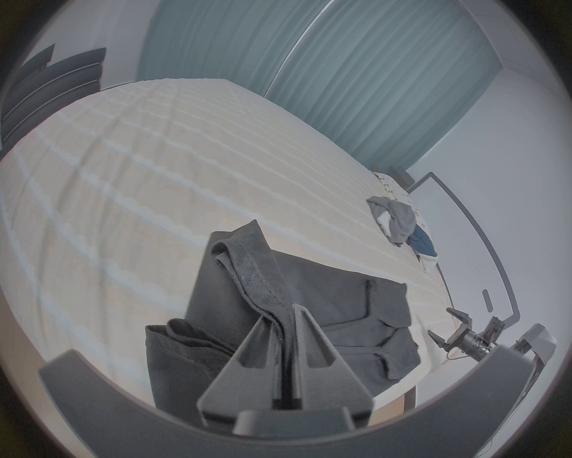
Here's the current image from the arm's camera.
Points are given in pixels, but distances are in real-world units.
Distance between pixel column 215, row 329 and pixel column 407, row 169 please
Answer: Best guess: 216.6 cm.
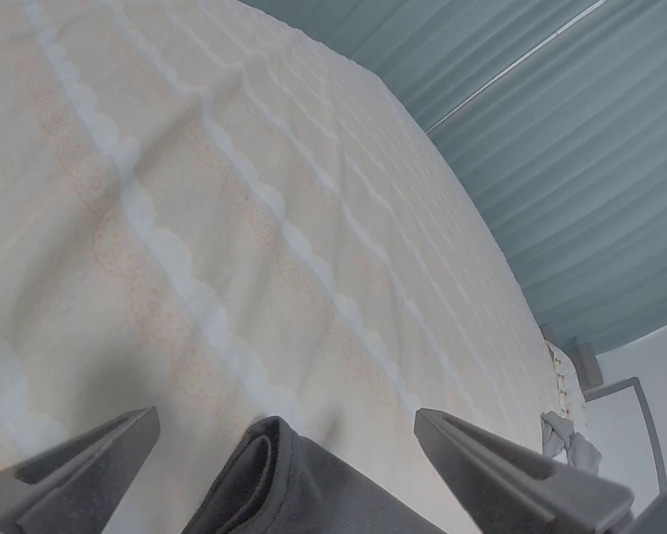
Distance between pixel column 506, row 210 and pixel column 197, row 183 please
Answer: Best guess: 154.8 cm.
